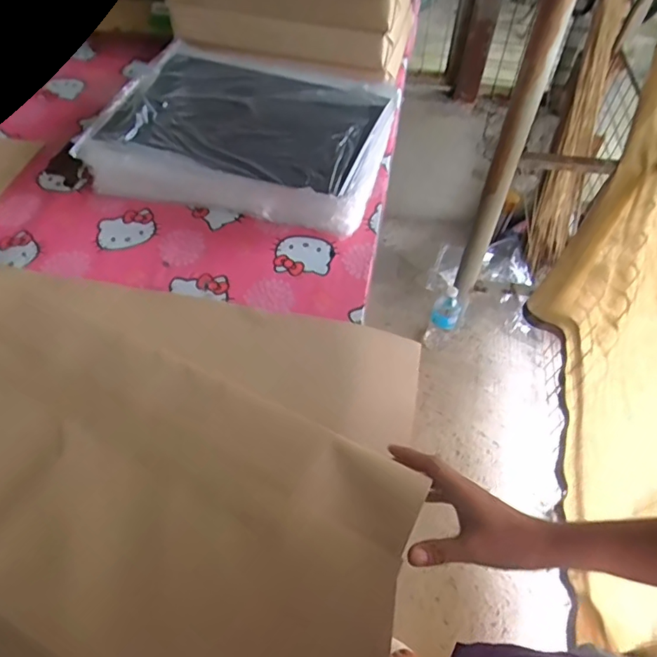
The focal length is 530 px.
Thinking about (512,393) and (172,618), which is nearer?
(172,618)

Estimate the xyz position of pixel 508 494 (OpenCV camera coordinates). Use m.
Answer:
(0.510, 0.470, 1.503)

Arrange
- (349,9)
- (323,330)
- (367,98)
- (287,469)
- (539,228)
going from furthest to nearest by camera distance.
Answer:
(539,228)
(349,9)
(367,98)
(323,330)
(287,469)

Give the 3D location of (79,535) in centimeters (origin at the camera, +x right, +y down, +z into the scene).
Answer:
(-21.0, 17.4, 44.7)

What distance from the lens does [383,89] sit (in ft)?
2.851

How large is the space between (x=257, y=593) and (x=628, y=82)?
66.55 inches

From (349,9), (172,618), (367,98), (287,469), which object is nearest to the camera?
(172,618)

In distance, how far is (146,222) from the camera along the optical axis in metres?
0.776

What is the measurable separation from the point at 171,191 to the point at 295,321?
12.14 inches

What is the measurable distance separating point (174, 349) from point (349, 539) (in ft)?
0.888

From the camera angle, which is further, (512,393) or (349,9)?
(512,393)

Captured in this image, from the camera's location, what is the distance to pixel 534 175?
1856mm

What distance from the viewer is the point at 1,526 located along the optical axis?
0.456m

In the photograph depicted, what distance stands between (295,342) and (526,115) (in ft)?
2.744

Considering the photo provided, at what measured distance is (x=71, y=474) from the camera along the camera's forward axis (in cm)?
48.4

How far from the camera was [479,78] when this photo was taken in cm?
171.5

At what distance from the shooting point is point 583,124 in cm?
154.8

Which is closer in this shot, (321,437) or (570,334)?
(321,437)

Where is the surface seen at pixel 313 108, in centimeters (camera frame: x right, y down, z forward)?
(-2.3, -34.0, 81.9)

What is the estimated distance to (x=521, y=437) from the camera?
1600 millimetres

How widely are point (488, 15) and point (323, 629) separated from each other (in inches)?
64.06

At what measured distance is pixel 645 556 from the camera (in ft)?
1.405

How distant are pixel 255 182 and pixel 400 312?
1.141 m
